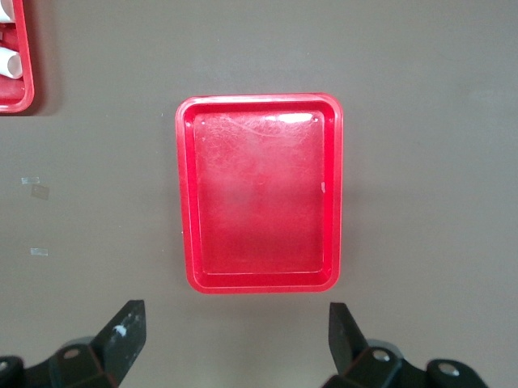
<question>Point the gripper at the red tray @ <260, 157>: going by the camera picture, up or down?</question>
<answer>It has to go up to point at the red tray @ <260, 157>.</answer>
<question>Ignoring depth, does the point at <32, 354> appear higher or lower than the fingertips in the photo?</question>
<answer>In the photo, the point at <32, 354> appears lower than the fingertips.</answer>
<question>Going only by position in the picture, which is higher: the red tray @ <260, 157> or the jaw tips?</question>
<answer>In the picture, the red tray @ <260, 157> appears higher than the jaw tips.</answer>
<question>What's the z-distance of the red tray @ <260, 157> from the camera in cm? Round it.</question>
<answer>About 53 cm.</answer>
